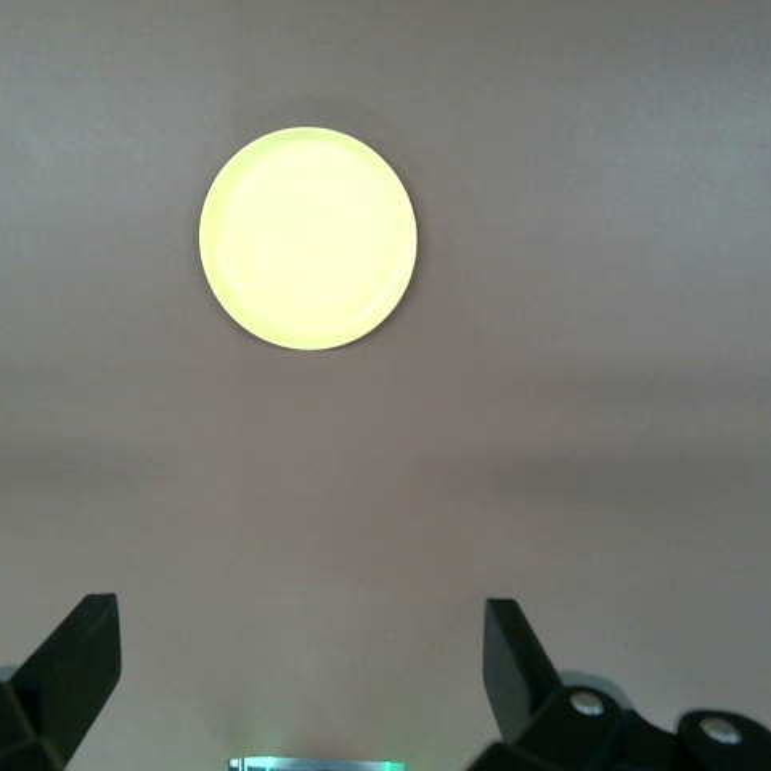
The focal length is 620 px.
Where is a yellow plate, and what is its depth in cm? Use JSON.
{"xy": [307, 225], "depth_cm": 53.8}
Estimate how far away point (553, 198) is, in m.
0.533
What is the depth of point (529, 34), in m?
0.502
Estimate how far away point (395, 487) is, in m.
0.600
